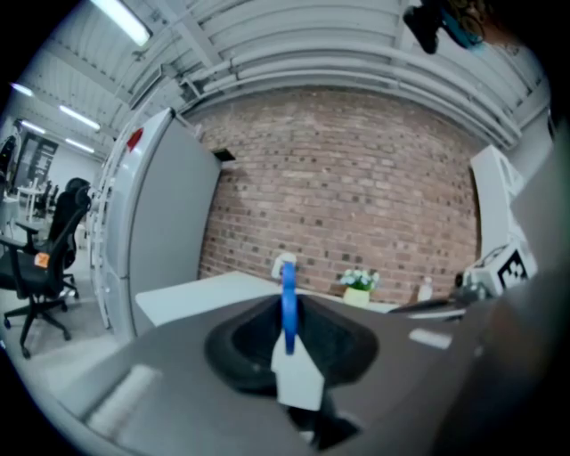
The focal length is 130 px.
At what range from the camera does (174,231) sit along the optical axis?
0.628m

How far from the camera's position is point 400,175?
674 mm

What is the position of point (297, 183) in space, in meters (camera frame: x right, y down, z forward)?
(0.069, -0.291, 0.819)

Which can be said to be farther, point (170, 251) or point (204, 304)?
point (170, 251)

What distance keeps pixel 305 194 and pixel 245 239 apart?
478mm

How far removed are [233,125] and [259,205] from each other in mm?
899

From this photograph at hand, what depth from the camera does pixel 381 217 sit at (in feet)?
2.234

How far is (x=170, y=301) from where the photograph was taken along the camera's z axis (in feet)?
1.039

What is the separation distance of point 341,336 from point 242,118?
1528mm

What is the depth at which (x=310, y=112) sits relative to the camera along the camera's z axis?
86.8 cm

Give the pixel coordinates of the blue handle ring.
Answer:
(289, 302)

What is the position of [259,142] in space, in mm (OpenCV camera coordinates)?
(-205, -669, 926)

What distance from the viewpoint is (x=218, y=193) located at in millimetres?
949

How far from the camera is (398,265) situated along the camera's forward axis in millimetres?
626

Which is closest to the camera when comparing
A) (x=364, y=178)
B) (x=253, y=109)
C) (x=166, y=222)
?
(x=166, y=222)

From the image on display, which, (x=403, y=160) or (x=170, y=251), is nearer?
(x=170, y=251)

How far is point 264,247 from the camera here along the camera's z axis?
0.817m

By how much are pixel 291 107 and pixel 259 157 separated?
1.865 ft
